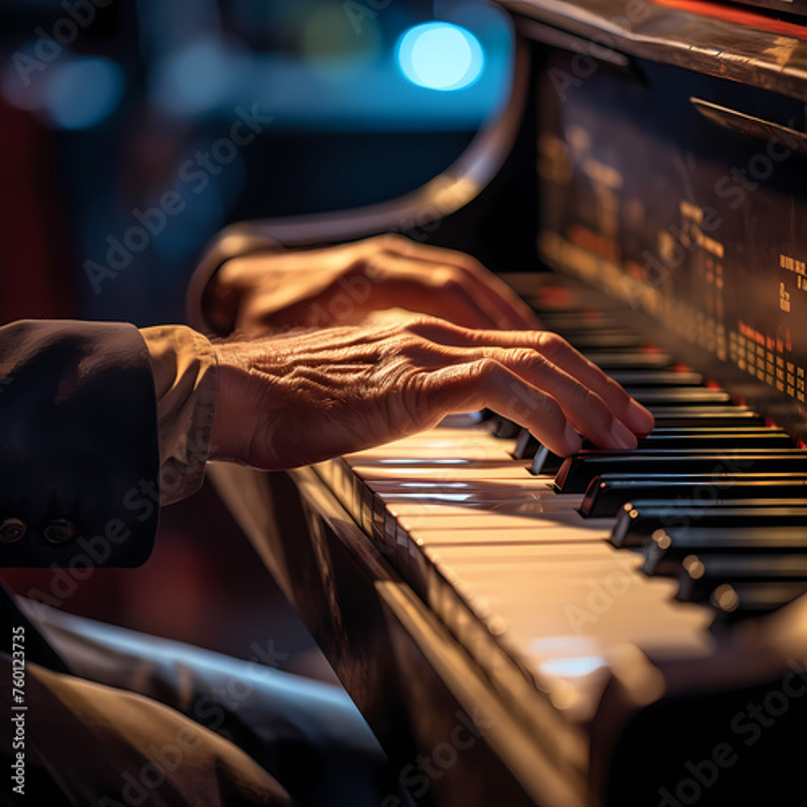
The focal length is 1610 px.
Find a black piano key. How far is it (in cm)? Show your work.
Position in the image: (665, 444)
Edges: (514, 454), (791, 438)
Apparent size = sqrt((791 - 514)^2 + (454 - 438)^2) = 277 px
Physical size: about 10.0 cm
Distance = focal length * physical size / apparent size = 1610 * 10.0 / 277 = 58.1 cm
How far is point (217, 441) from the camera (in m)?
0.578
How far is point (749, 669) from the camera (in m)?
0.404
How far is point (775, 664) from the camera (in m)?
0.407
